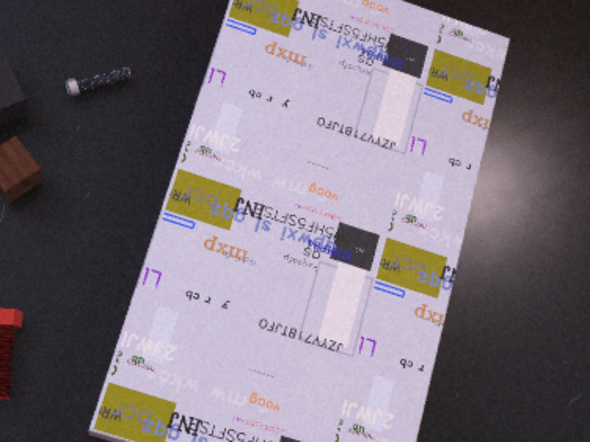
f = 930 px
**distance from camera to the box at [308, 242], in millimetres? Roughly is fine.**
549mm

**Tell me the distance between the bolt at [96, 82] and the cube at [11, 170]. Measure in millimetres. Roughly is fine.**
85mm

**camera to the cube at [11, 170] distance pls
Measure in millimetres. Roughly is fine.**
552mm

